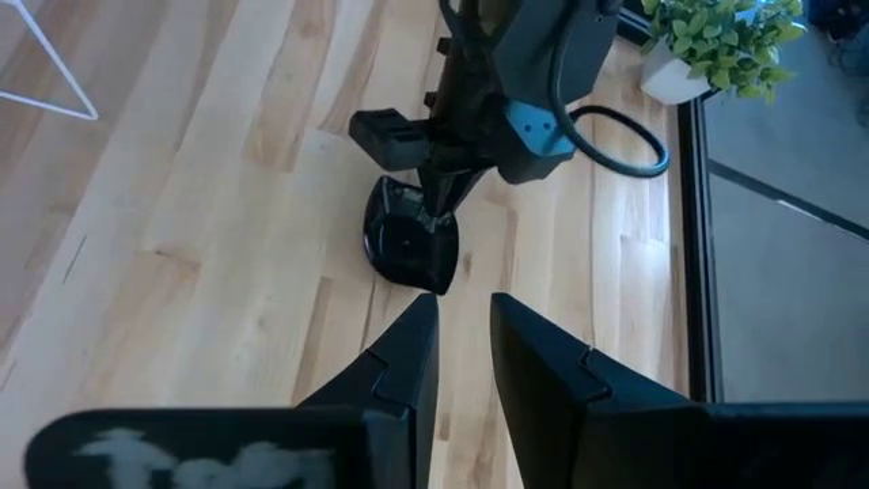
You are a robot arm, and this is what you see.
width of the white pot at pixel column 666, row 82 (mm) = 75
the plant at pixel column 725, row 41 or the white pot at pixel column 666, row 82 in front = plant
